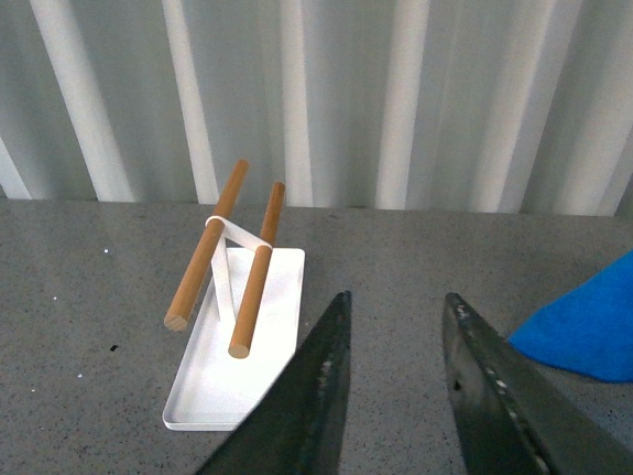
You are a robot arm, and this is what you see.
**Tell me how to nudge the arm so it's aiming right at the blue towel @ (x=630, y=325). In meters, please. No need to be exact. Reply in plain English.**
Move 0.24 m right and 0.20 m down to align with the blue towel.

**How far past the fingertips, in the pointing direction, is the blue towel (meters)? No need to be exact. Reply in plain English.**
0.21 m in the pointing direction.

